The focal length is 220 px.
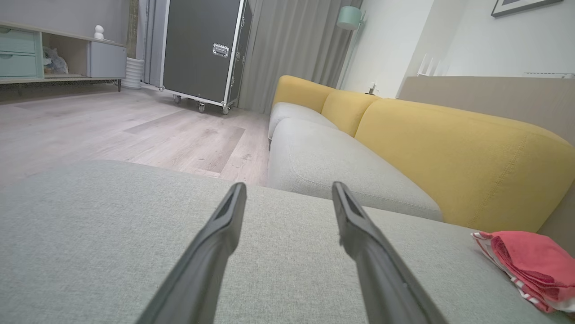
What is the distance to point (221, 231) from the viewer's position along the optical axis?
0.075 m

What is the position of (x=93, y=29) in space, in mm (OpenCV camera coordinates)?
(-2053, -1506, 2202)

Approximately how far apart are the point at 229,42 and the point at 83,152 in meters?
1.775

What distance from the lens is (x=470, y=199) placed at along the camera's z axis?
0.703 m

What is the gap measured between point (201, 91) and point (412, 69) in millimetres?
2074

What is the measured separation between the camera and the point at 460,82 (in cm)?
122.0

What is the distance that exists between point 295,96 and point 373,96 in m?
1.252

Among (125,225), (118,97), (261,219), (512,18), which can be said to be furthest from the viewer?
(118,97)

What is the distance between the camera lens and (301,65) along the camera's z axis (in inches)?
135.59

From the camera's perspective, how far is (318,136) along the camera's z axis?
1127 millimetres

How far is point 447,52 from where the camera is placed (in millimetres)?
1715

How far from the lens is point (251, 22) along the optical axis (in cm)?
293.3

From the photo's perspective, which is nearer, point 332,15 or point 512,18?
point 512,18

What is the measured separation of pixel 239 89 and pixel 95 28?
1.752 m

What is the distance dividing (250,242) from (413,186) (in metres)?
0.748

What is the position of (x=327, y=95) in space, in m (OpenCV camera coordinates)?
(0.506, -0.948, 2.732)

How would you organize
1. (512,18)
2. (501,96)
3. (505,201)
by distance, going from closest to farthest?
(505,201), (501,96), (512,18)

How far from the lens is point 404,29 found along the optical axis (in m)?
1.918

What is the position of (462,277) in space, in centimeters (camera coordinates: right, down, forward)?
(25.8, 15.7, 31.0)

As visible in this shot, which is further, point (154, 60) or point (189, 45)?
point (154, 60)

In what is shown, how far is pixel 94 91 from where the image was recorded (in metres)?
2.147

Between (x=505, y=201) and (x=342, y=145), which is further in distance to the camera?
(x=342, y=145)

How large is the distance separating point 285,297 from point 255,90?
3.635 metres
